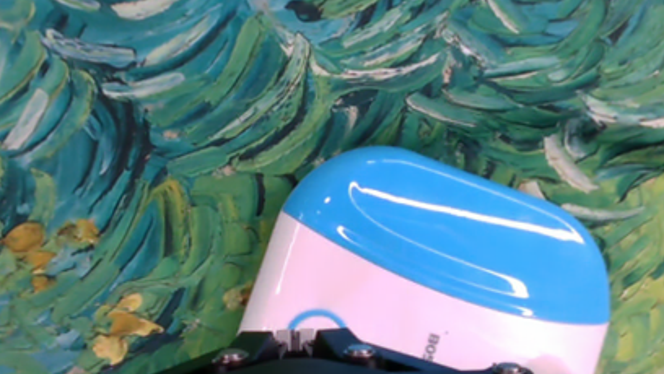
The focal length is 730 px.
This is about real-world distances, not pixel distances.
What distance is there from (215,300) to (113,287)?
4.3 centimetres

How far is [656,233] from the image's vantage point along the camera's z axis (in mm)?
364

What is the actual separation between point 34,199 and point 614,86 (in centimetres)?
26.7

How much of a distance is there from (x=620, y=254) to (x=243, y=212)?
0.182m

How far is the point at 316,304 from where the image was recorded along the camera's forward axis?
0.300 metres

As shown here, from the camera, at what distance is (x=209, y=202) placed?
0.315 metres

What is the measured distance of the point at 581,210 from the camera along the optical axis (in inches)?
13.94

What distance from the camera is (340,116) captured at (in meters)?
0.325

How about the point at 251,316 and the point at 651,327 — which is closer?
the point at 251,316

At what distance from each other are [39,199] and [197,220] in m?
0.065

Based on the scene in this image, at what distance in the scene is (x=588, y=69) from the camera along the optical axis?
35.0 cm

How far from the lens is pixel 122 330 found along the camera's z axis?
1.016 feet

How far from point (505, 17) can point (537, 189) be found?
0.267ft

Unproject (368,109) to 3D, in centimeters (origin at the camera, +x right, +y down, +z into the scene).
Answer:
(1.6, -3.5, 32.8)

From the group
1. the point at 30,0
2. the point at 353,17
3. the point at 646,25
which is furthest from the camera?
the point at 646,25

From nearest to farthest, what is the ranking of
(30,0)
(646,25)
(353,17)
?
(30,0) < (353,17) < (646,25)

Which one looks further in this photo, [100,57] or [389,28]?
[389,28]

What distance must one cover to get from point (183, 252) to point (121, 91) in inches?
2.88

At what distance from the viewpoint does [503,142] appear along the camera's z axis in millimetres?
343

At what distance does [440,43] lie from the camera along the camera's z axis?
33.4 cm

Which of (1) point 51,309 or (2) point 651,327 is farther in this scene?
(2) point 651,327

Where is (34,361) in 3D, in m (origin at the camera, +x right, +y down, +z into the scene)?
(-0.122, 0.072, 0.302)

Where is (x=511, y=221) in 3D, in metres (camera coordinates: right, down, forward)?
(0.077, 0.015, 0.321)
